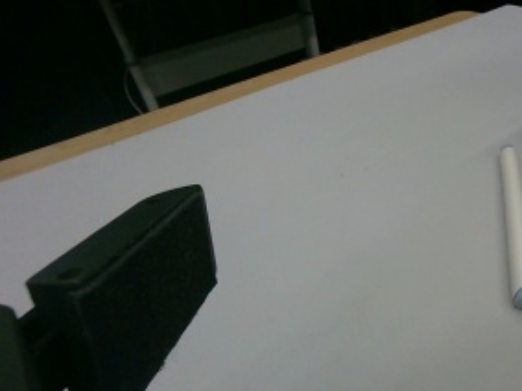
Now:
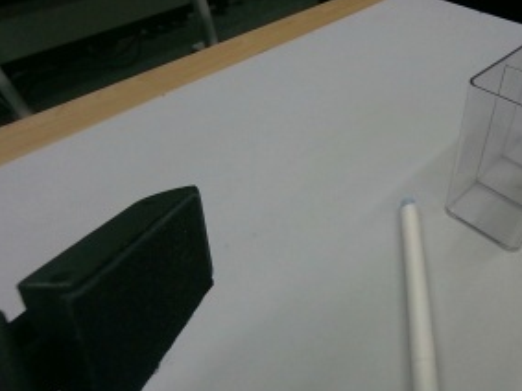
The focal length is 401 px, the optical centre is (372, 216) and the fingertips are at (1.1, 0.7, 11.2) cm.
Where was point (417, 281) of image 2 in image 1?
[515, 199]
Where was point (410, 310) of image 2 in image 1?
[508, 221]
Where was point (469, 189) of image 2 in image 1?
out of view
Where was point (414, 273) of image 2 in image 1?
[512, 194]
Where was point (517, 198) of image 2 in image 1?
out of view
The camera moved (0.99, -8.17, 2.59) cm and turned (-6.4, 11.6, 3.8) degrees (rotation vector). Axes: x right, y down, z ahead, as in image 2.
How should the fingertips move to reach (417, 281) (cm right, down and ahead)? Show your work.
Match in image 1: (515, 199)
Lens distortion: small
Corrected for the turn = (515, 199) rotated by (6.4, -11.6, -3.8) degrees = (427, 149)
Disparity in y = 149 - 281 = -132 px
Pixels from centre = 149 - 216 = -67 px
Depth = (focal length · move down - pixels from centre · move ahead) / disparity = (401 · (-8.17) - (-67) · 2.59) / (-132) = (-3276.17 - (-173.53)) / (-132) = -3102.64 / (-132) = 23.5 cm
Right of the camera = (x - centre x) · depth / focal length = (417 - 372) · 23.5 / 401 = 2.6 cm
Down from the camera = (y - centre y) · depth / focal length = (281 - 216) · 23.5 / 401 = 3.8 cm
From the fingertips = (right, down, depth) - fingertips = (2.6, 3.8, 23.5) - (1.1, 0.7, 11.2) = (1.5, 3.1, 12.3) cm
If I closed now, would that point be between the fingertips? no
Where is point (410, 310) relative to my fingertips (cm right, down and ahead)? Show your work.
Match in image 1: (508, 221)
Lens distortion: small
Corrected for the turn = (508, 221) rotated by (6.4, -11.6, -3.8) degrees = (421, 171)
Disparity in y = 171 - 310 = -139 px
Pixels from centre = 171 - 216 = -45 px
Depth = (focal length · move down - pixels from centre · move ahead) / disparity = (401 · (-8.17) - (-45) · 2.59) / (-139) = (-3276.17 - (-116.55)) / (-139) = -3159.62 / (-139) = 22.7 cm
Right of the camera = (x - centre x) · depth / focal length = (410 - 372) · 22.7 / 401 = 2.2 cm
Down from the camera = (y - centre y) · depth / focal length = (310 - 216) · 22.7 / 401 = 5.3 cm
From the fingertips = (right, down, depth) - fingertips = (2.2, 5.3, 22.7) - (1.1, 0.7, 11.2) = (1.1, 4.6, 11.5) cm
If I closed now, would that point be between the fingertips? no
